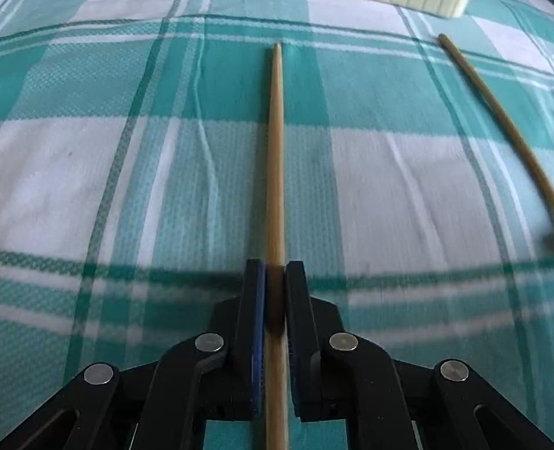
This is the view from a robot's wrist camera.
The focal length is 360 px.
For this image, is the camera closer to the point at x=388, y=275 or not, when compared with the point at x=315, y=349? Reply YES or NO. NO
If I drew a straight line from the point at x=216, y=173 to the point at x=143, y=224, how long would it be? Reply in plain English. Straight line: 3.8 centimetres.
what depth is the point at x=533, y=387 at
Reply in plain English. Somewhere near 11.3 centimetres.
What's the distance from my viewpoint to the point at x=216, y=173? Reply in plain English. Maybe 14.9 centimetres.
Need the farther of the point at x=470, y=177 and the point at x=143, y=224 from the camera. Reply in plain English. The more distant is the point at x=470, y=177.
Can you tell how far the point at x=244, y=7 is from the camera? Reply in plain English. Looks like 21.7 centimetres.
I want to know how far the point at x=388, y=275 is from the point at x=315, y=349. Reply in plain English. Best guess: 6.7 centimetres.
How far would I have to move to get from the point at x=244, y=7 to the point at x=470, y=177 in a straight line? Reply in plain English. ~18.6 centimetres
